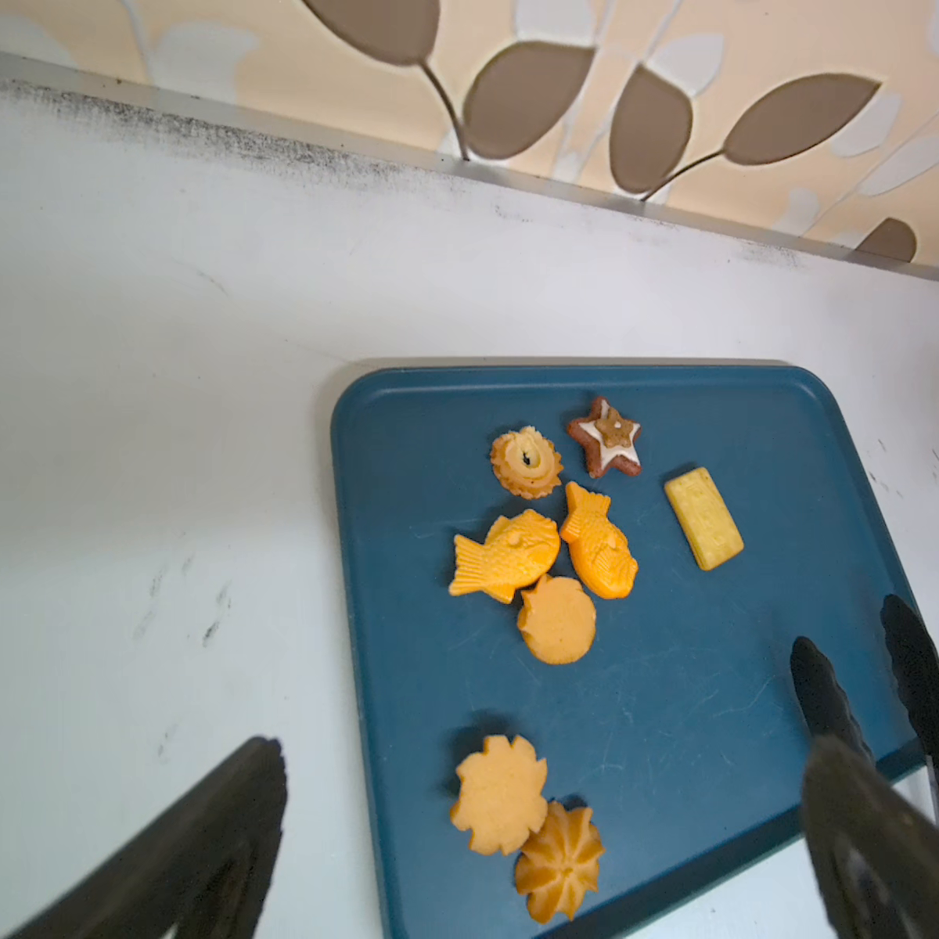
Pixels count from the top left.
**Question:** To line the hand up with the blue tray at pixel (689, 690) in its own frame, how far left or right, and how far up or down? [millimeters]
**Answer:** right 80 mm, down 147 mm

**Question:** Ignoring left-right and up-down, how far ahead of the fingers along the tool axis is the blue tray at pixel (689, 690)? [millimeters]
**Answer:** approx. 144 mm

